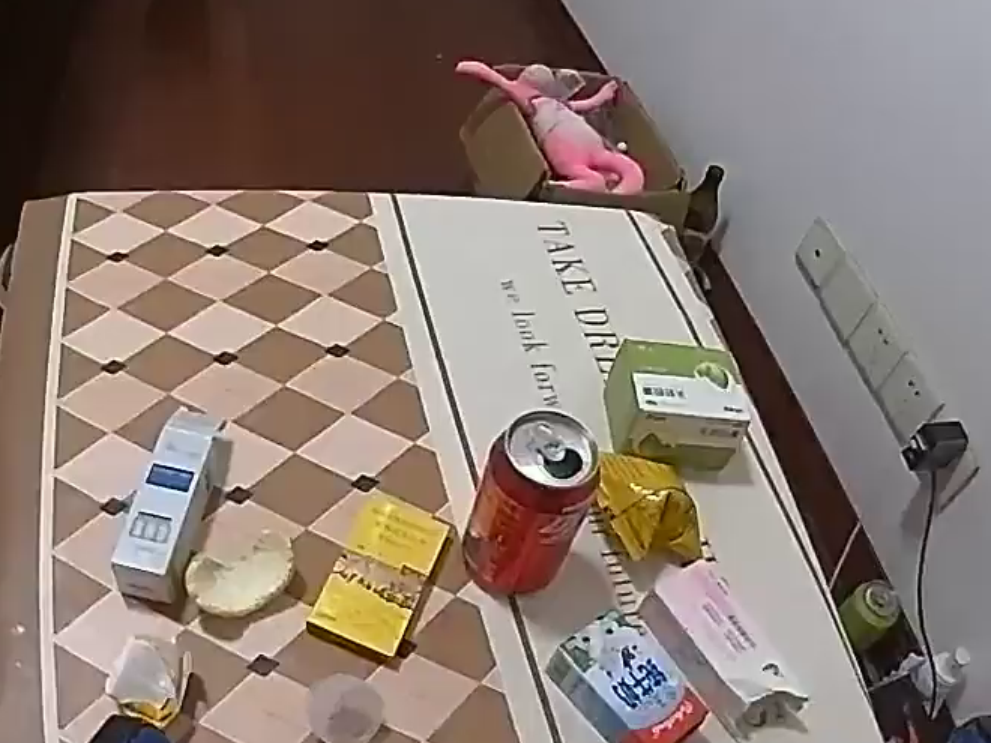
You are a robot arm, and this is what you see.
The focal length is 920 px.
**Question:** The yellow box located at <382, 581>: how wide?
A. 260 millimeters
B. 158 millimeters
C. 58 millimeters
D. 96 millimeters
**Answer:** C. 58 millimeters

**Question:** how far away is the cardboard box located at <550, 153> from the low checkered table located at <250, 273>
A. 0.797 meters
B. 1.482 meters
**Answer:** A. 0.797 meters

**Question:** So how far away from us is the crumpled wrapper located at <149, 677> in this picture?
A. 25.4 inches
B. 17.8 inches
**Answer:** B. 17.8 inches

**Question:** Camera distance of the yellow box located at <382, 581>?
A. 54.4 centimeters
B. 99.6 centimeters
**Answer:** A. 54.4 centimeters

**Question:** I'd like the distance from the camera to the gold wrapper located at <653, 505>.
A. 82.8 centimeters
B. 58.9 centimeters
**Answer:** B. 58.9 centimeters

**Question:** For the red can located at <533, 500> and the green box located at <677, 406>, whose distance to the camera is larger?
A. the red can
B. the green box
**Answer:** B. the green box

